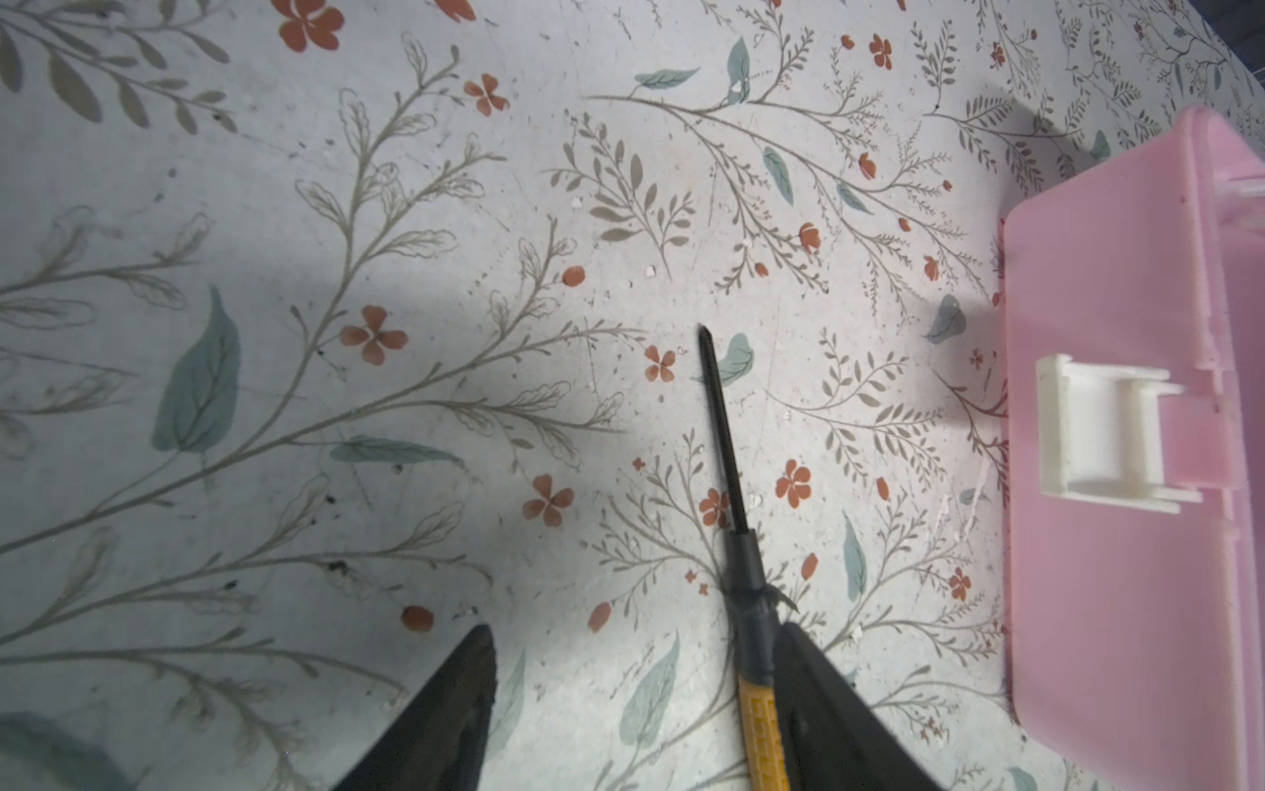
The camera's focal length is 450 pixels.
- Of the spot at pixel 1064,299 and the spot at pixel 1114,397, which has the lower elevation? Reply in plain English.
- It's the spot at pixel 1064,299.
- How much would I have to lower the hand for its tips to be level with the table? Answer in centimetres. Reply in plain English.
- I'd estimate 4.0 centimetres.
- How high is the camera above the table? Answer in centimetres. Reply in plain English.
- The camera is at 13.1 centimetres.
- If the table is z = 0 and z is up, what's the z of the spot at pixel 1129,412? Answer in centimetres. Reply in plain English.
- It's 5.4 centimetres up.
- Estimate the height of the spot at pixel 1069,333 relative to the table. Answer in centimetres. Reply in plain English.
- It's 3.0 centimetres up.
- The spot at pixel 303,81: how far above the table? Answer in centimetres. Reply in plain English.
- Its height is 0.0 centimetres.
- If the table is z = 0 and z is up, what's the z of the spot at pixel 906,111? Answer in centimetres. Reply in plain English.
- Its height is 0.0 centimetres.
